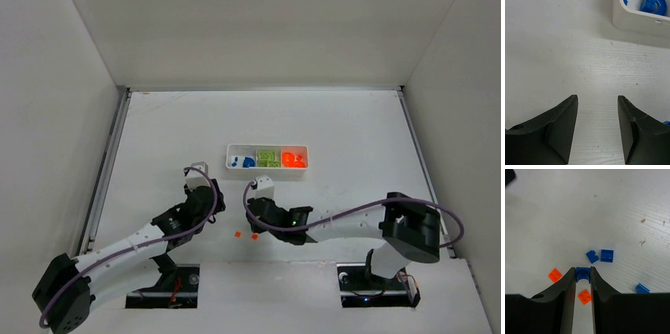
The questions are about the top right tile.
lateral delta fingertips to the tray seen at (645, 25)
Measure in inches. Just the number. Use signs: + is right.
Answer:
+2.4
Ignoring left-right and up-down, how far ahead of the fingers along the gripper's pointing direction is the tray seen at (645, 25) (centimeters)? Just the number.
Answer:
11.7
